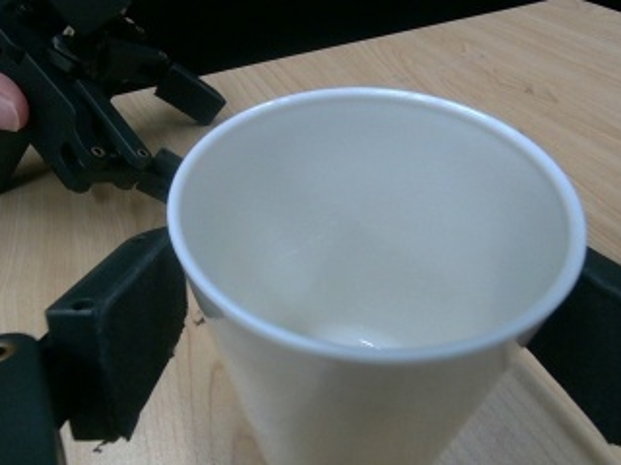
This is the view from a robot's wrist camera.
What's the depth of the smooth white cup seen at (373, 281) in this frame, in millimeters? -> 123 mm
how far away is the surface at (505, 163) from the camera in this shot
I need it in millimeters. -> 83 mm
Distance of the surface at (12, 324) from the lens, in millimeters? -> 177 mm
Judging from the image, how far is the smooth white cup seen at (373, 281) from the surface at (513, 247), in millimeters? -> 46 mm
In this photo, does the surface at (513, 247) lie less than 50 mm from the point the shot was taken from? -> no
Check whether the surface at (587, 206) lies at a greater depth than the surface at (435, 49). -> no
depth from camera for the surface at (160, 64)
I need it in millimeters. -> 254 mm
